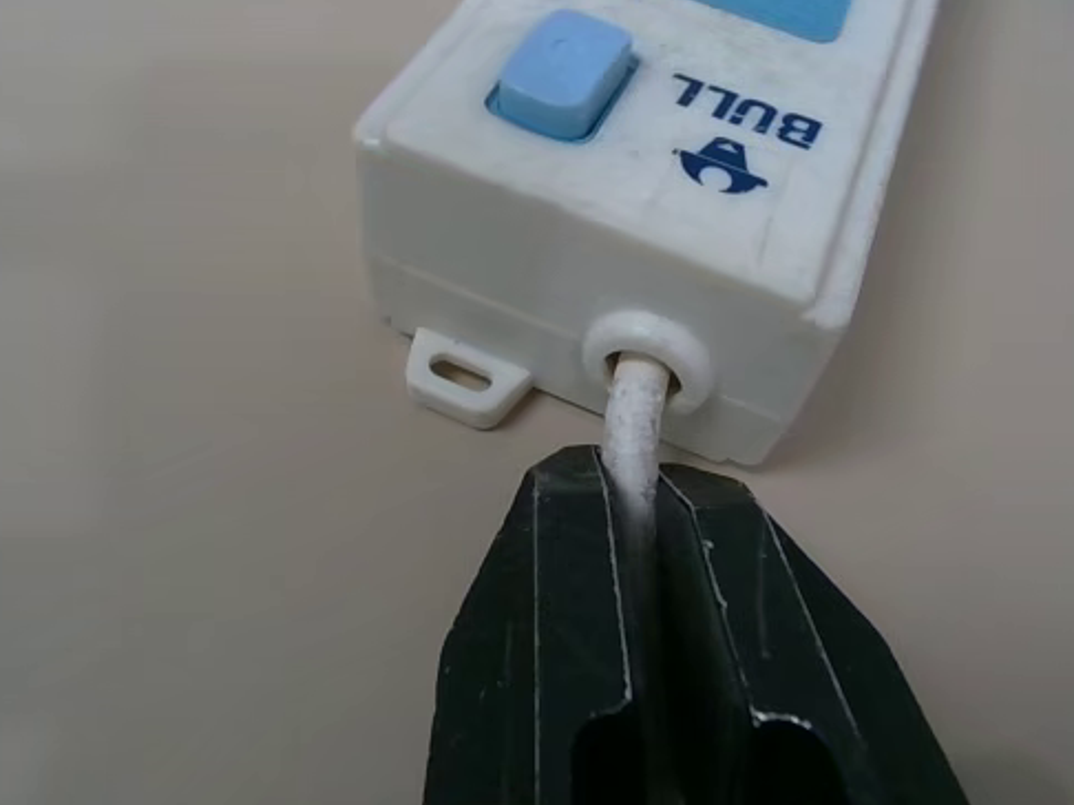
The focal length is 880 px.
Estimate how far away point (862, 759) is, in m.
0.06
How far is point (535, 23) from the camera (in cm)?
11.1
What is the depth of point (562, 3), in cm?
11.4
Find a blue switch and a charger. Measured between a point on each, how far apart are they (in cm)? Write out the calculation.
Blue switch: at (571, 67), depth ~ 10.0 cm
Charger: at (635, 153), depth ~ 10.0 cm
Difference across the image ~ 1.3 cm
Depth difference = 10.0 - 10.0 = 0.0 cm
Total distance = sqrt(difference across the image**2 + depth difference**2) = sqrt(1.3**2 + 0.0**2) = 1.3 cm
